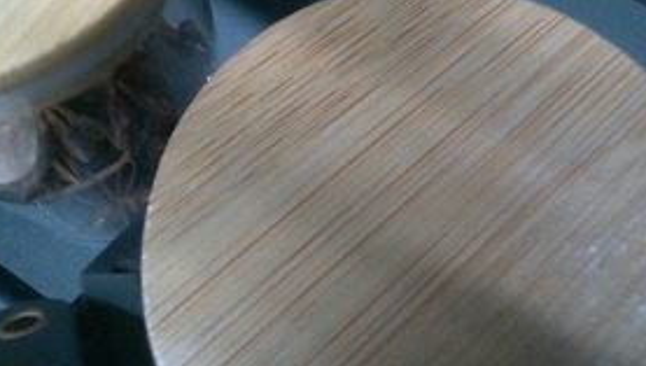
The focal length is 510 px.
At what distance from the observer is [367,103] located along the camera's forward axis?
0.06 m

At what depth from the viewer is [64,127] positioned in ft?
0.28

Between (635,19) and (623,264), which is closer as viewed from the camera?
(623,264)

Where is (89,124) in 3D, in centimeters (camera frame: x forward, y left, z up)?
(8.8, 3.9, 1.0)

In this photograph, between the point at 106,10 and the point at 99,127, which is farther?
the point at 99,127

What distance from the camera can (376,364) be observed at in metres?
0.05

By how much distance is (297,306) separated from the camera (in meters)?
0.05

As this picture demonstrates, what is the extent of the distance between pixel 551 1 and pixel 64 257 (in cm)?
17.1

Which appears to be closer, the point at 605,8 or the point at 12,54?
the point at 12,54

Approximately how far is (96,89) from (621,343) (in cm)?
7.6

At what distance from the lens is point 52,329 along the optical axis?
0.07m

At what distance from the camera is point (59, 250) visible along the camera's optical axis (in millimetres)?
139

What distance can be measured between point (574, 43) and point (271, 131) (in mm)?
37

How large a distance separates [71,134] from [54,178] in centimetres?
1.8

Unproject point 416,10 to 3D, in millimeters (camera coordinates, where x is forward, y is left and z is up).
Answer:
(59, -11, 21)

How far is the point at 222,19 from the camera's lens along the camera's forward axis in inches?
6.36

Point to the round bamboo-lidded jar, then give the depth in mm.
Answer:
(448, 224), 52 mm

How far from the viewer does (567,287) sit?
49 millimetres
